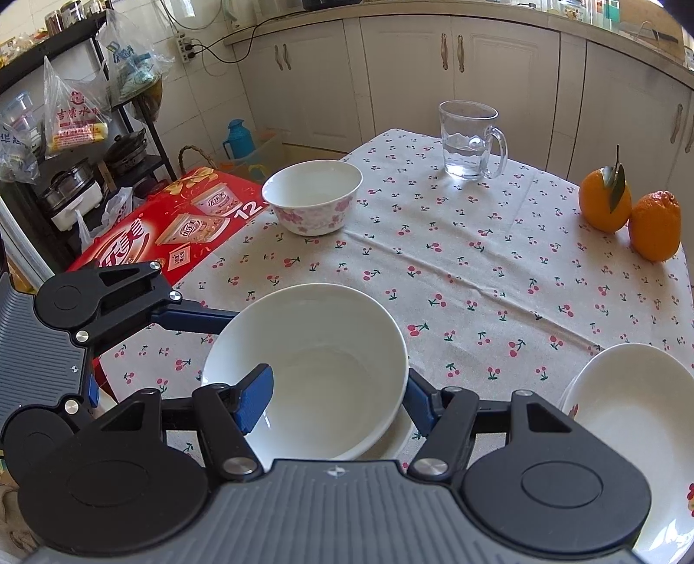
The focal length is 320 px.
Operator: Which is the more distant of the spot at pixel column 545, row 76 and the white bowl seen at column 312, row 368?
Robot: The spot at pixel column 545, row 76 is farther.
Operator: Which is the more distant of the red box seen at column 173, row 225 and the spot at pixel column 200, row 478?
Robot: The red box seen at column 173, row 225 is farther.
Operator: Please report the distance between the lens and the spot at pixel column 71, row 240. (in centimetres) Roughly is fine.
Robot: Around 93 centimetres.
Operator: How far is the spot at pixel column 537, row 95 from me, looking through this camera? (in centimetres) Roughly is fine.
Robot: It's roughly 74 centimetres from the lens.
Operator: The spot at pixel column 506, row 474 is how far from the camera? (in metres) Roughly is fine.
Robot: It's roughly 0.05 metres from the lens.
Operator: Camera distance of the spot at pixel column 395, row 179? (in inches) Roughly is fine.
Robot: 17 inches or so.
